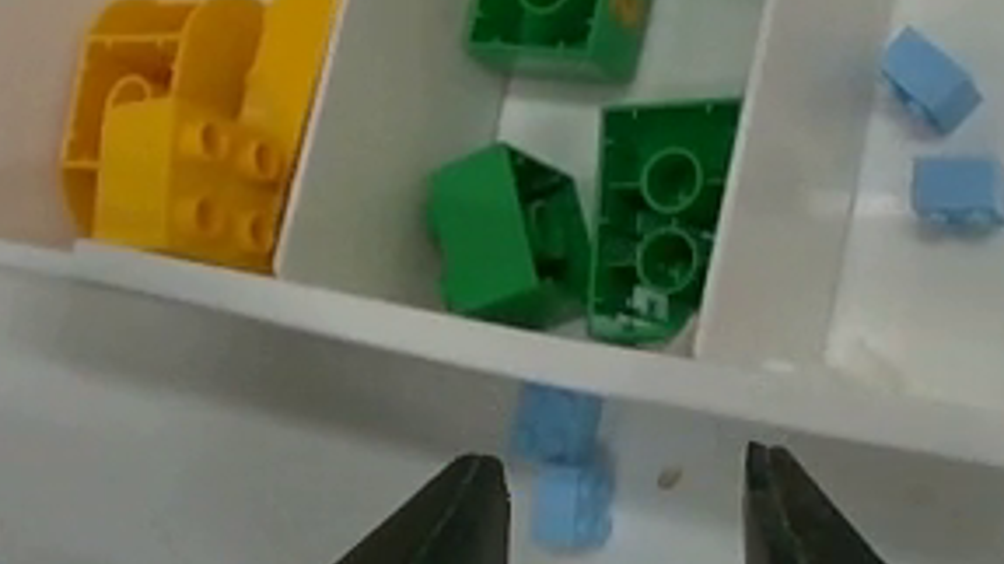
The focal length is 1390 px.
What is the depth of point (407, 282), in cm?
28.6
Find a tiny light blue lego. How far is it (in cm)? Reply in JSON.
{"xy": [963, 190], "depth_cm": 25.5}
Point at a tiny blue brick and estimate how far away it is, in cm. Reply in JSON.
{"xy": [932, 85], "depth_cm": 26.2}
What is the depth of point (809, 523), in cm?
11.8
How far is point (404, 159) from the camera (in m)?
0.281
